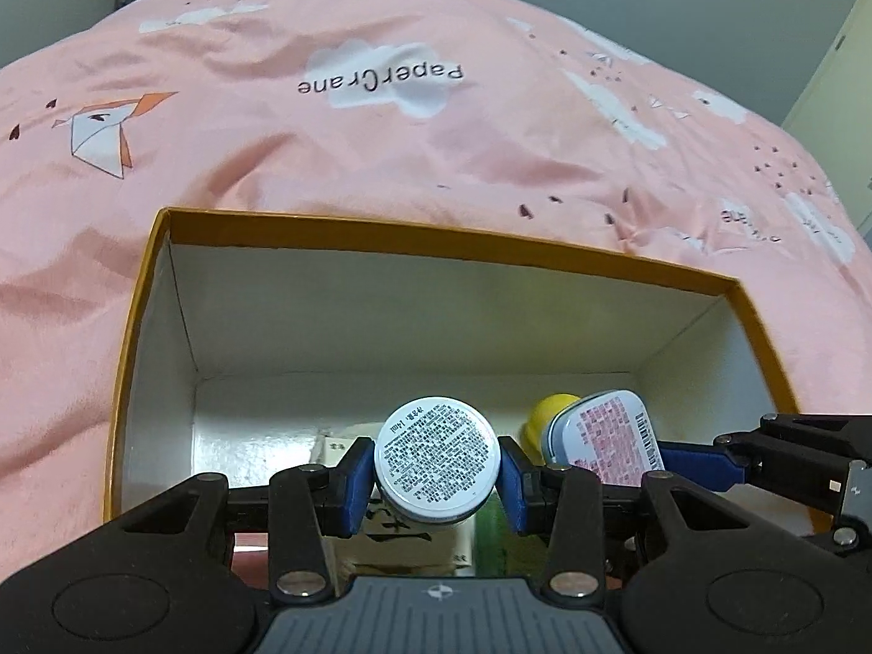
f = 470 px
> Give a pixel on the open box, and its distance along the optical axis in inches.
(437, 237), 7 inches
> what is distance of the bed at pixel (375, 128) to the camera
Measure in inches. Roughly is fine. Just the number.
16
> At which pixel can you see a round white jar, and how far away, in inches?
(437, 461), 5 inches
